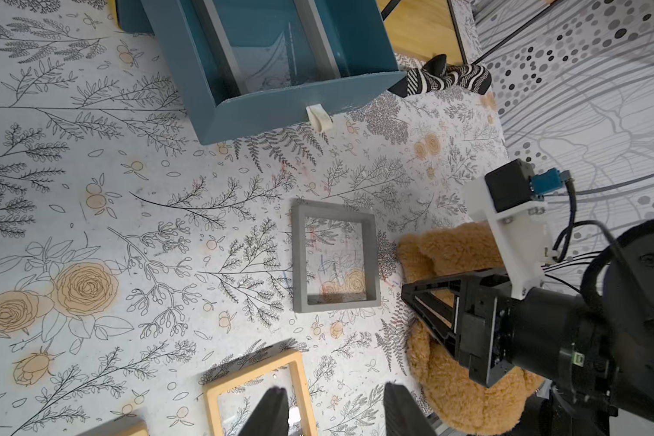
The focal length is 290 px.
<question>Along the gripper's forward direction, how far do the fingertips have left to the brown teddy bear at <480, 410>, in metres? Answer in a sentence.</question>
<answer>The approach-axis offset between the TCP and the brown teddy bear at <480, 410> is 0.149 m.</answer>
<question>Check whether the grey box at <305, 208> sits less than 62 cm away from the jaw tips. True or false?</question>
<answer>True</answer>
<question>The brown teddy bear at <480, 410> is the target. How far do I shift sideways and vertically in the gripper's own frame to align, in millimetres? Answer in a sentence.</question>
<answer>In the gripper frame, pointing the fingers straight at the brown teddy bear at <480, 410> calls for a shift of 171 mm right and 234 mm down.</answer>
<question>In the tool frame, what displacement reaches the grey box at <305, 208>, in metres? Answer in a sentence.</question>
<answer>The hand-frame displacement from the fingertips to the grey box at <305, 208> is 0.031 m left, 0.041 m down and 0.250 m forward.</answer>
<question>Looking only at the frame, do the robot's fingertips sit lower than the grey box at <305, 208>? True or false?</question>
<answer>True.</answer>
